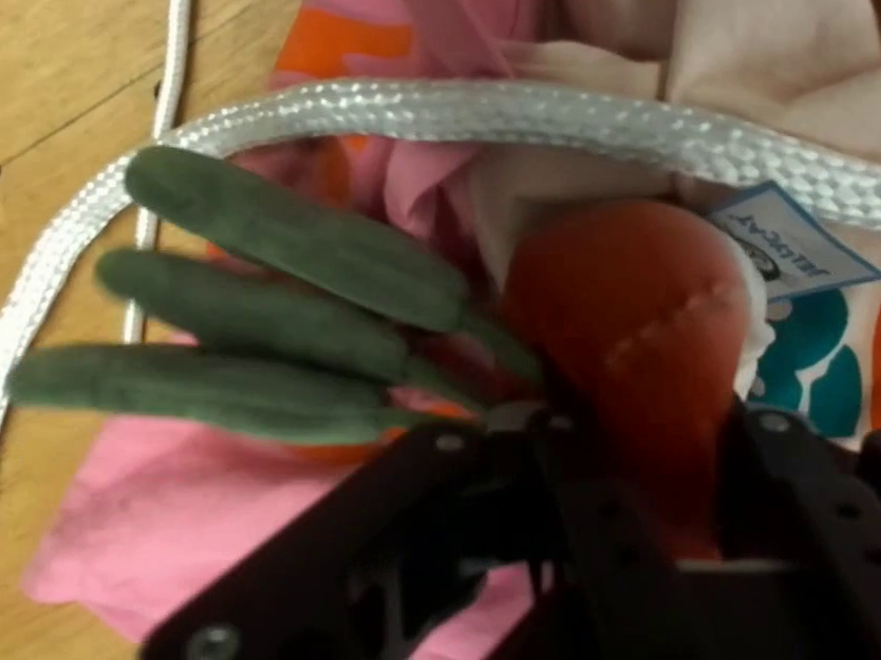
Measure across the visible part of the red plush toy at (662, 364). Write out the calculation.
Real span ~ 3.4 cm
Edge pixels: (591, 415), (749, 304)
Apparent span = sqrt((749 - 591)**2 + (415 - 304)**2) = 193 px
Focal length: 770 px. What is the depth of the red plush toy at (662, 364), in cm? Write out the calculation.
Distance = focal length * real span / apparent span = 770 * 3.4 / 193 = 13.6 cm
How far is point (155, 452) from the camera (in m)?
0.247
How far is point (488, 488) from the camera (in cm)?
11.8
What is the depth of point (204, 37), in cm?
24.9
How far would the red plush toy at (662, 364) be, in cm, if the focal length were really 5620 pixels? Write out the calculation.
Distance = focal length * real span / apparent span = 5620 * 3.4 / 193 = 99.0 cm
